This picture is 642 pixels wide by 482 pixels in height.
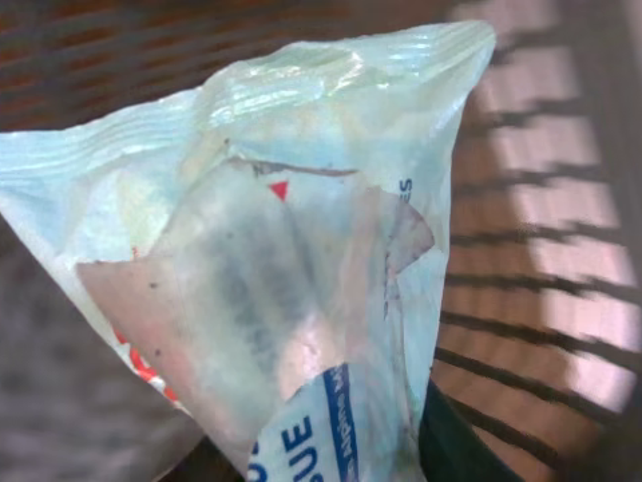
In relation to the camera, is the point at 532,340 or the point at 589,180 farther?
the point at 532,340

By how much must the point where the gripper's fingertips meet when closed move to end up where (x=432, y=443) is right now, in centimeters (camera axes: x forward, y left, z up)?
(-3.0, -1.3, 0.3)

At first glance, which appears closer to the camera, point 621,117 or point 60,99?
point 621,117

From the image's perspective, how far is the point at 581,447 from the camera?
203 mm

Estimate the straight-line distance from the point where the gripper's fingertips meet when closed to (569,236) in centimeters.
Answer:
20.1

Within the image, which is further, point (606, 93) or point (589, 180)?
point (589, 180)

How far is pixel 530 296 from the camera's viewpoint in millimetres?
273

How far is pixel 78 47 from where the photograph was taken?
0.191 metres

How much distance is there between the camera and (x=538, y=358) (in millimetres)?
256

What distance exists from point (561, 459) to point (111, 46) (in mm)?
287

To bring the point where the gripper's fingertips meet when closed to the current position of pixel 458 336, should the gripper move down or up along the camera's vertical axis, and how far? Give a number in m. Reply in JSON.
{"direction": "down", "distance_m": 0.035}

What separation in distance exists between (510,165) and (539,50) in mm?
65

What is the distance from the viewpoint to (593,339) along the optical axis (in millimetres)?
237

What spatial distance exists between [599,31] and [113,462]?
1.276ft

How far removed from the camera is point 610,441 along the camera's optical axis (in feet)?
0.647

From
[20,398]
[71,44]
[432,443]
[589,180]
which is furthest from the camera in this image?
[20,398]

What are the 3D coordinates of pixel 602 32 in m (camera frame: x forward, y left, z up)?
(0.188, -0.127, 0.094)

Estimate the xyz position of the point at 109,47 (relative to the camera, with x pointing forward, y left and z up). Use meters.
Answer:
(0.202, 0.096, 0.088)

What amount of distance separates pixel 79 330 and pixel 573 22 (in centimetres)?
34.2

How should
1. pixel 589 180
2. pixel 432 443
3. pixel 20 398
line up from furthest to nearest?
1. pixel 20 398
2. pixel 589 180
3. pixel 432 443

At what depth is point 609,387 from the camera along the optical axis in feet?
0.710

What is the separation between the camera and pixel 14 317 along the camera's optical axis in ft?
0.942

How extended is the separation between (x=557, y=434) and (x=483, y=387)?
0.176ft

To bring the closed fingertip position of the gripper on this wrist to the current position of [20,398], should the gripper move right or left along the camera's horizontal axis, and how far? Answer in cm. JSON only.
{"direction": "left", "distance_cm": 19.8}

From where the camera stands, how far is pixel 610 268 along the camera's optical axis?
225 mm

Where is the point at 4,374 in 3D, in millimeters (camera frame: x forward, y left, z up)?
(285, 201, -85)
